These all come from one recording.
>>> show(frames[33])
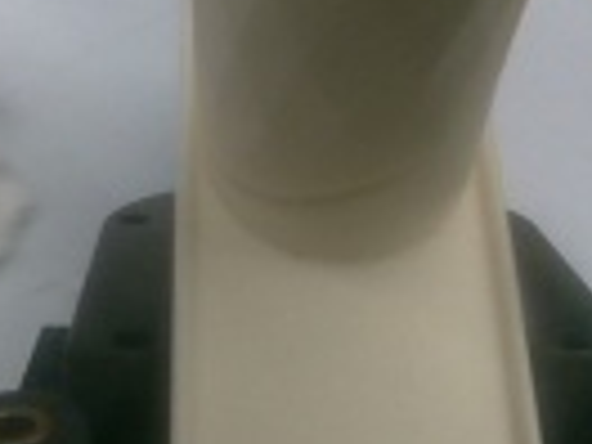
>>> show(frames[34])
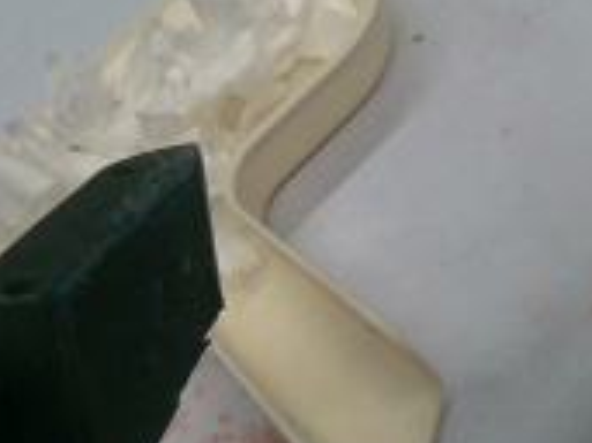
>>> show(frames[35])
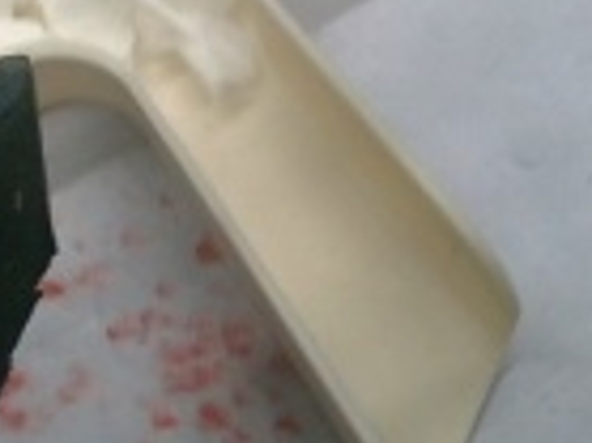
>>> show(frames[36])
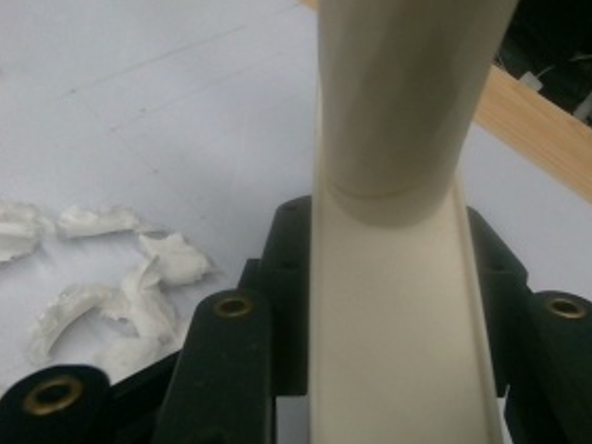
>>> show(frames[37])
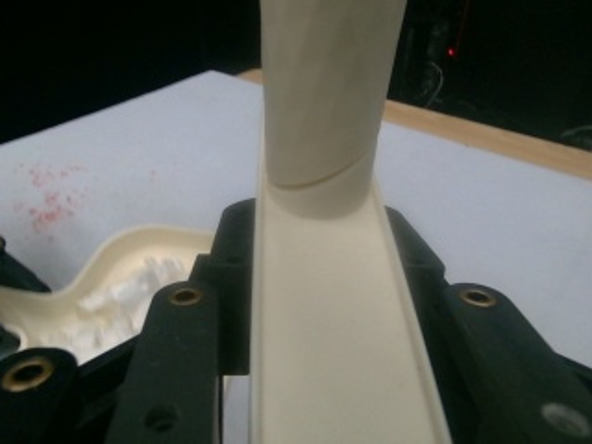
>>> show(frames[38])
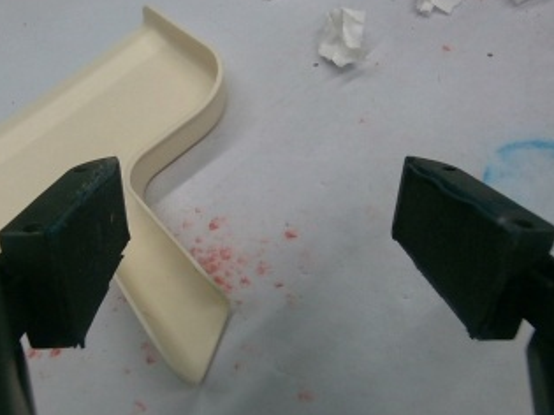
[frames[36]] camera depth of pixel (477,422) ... 64 mm
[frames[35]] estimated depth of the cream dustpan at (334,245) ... 140 mm
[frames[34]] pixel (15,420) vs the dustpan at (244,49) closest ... Pixel (15,420)
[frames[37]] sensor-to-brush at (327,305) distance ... 76 mm
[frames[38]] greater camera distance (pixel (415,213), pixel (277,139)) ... Pixel (277,139)
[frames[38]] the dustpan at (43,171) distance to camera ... 183 mm
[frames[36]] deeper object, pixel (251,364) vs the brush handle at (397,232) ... The brush handle at (397,232)
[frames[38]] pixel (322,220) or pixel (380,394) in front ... Pixel (380,394)
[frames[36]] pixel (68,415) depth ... 58 mm
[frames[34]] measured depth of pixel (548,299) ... 149 mm
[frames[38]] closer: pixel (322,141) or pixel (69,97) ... Pixel (322,141)
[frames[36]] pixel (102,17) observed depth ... 246 mm
